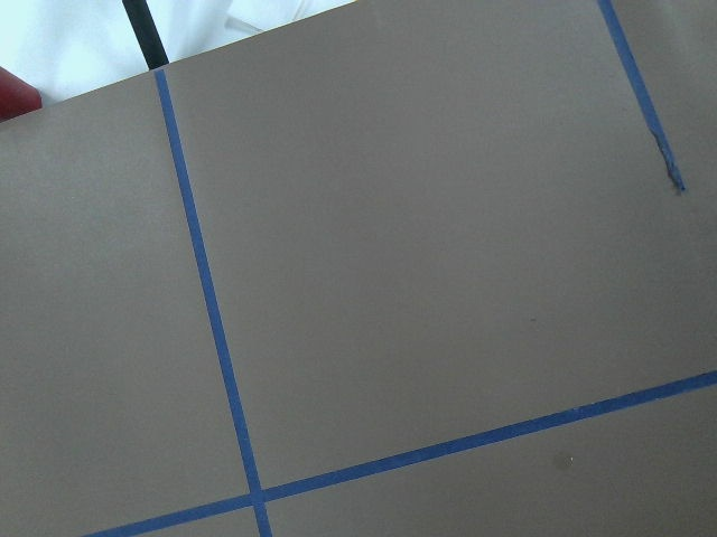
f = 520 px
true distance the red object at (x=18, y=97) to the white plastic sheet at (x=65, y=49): 8.2 centimetres
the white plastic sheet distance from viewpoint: 59.1 centimetres
